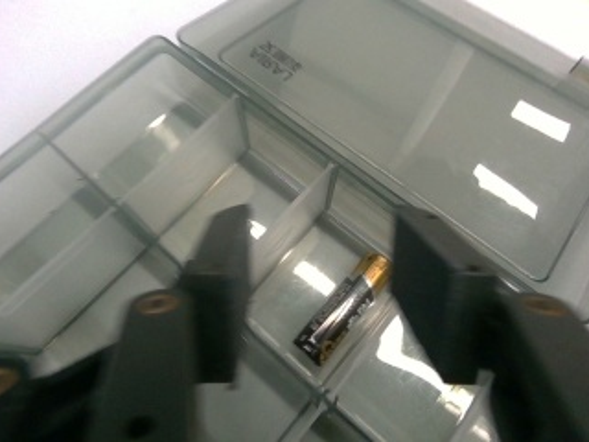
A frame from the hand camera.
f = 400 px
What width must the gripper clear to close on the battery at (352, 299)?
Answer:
13 millimetres
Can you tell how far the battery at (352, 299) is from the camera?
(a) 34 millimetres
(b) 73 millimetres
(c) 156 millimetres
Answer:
(c) 156 millimetres
